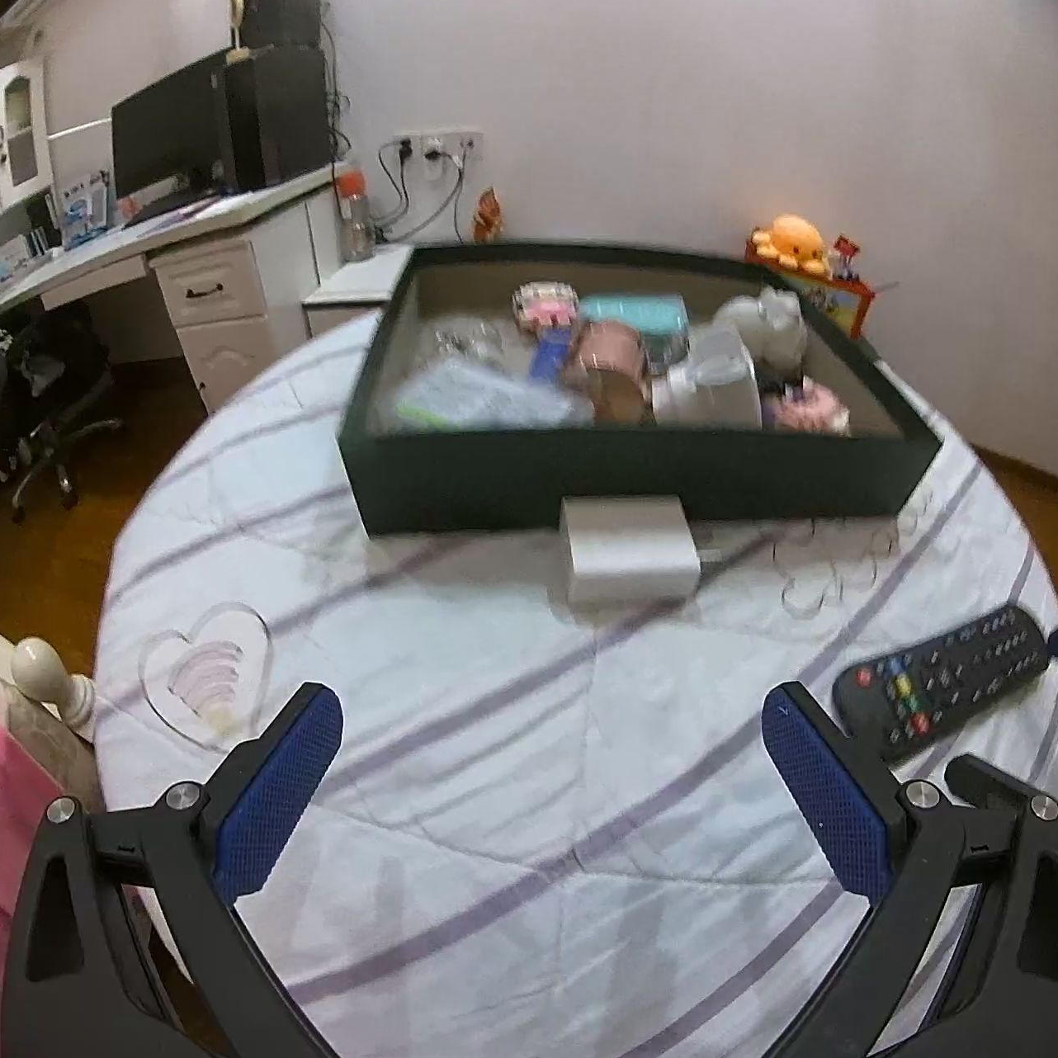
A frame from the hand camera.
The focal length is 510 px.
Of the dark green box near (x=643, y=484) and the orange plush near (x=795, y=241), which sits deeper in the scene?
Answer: The orange plush.
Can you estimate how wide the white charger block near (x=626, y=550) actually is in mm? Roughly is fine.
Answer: About 50 millimeters.
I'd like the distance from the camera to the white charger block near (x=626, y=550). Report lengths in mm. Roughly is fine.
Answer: About 189 millimeters.
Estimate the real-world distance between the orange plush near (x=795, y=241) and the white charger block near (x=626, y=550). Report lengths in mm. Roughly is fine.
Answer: About 1200 millimeters.
